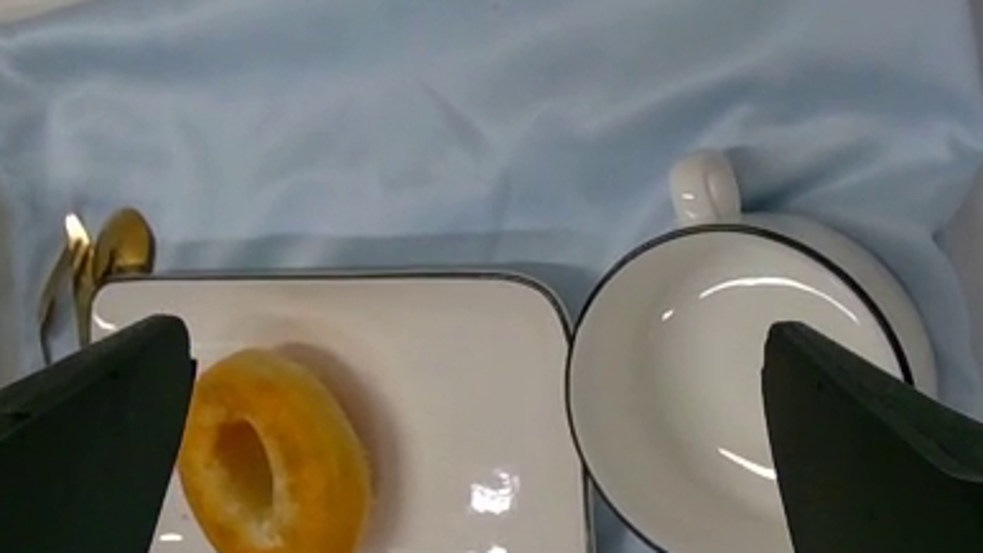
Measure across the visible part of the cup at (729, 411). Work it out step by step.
Real size ~ 11.0 cm
Endpoints: (648, 539), (842, 237)
Size in pixels = sqrt((842 - 648)**2 + (539 - 237)**2) = 359 px
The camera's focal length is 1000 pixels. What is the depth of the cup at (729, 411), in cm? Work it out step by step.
Distance from the camera = focal length * real size / size in pixels = 1000 * 11.0 / 359 = 30.6 cm
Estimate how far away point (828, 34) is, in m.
0.301
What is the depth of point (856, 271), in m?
0.278
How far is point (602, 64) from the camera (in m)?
0.345
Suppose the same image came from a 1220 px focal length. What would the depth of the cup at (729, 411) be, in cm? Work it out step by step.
Distance from the camera = focal length * real size / size in pixels = 1220 * 11.0 / 359 = 37.4 cm
